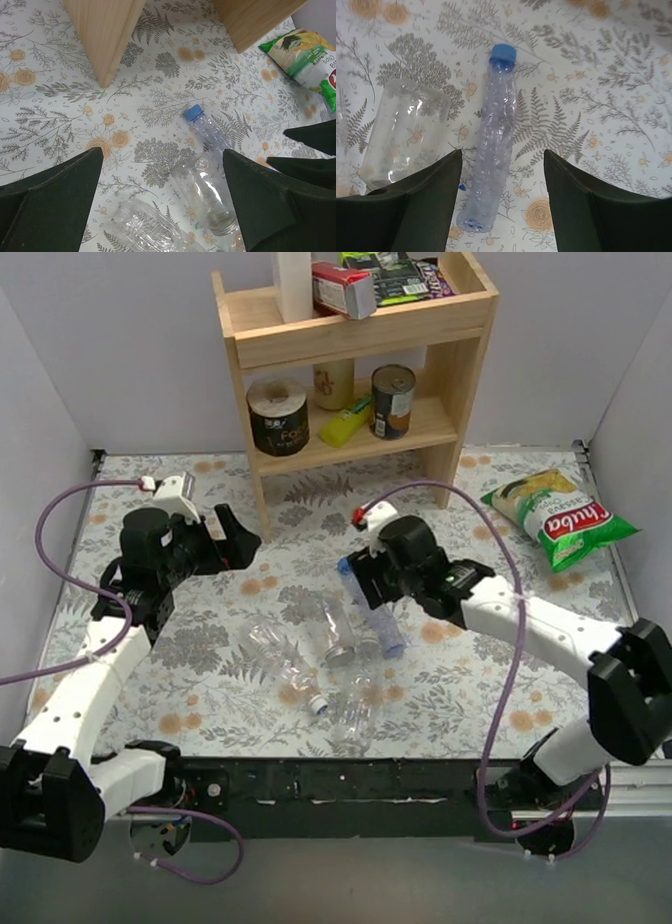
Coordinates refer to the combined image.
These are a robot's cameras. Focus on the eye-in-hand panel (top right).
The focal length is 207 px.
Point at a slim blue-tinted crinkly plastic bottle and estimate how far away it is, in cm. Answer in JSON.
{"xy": [494, 136], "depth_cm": 27.6}
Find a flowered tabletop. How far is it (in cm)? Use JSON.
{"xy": [609, 105], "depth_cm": 29.0}
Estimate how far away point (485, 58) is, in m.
0.279
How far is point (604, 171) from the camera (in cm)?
28.6
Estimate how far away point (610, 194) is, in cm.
7.0
